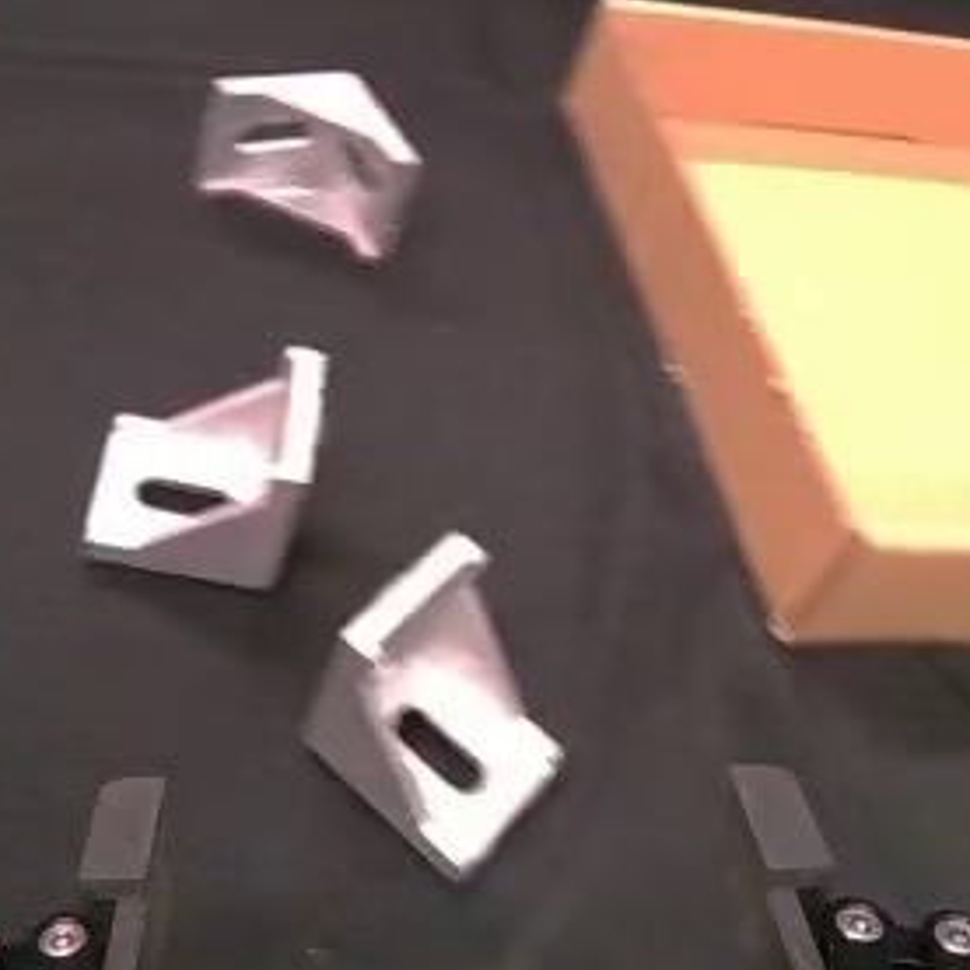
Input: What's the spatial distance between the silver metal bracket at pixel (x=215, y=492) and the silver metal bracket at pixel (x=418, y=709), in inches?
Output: About 2.5 inches apart.
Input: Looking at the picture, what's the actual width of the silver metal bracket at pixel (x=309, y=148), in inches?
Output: Around 2.2 inches across.
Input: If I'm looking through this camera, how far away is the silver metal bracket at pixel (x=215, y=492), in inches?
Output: 11.8 inches.
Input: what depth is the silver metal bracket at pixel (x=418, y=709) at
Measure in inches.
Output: I'd estimate 10.8 inches.
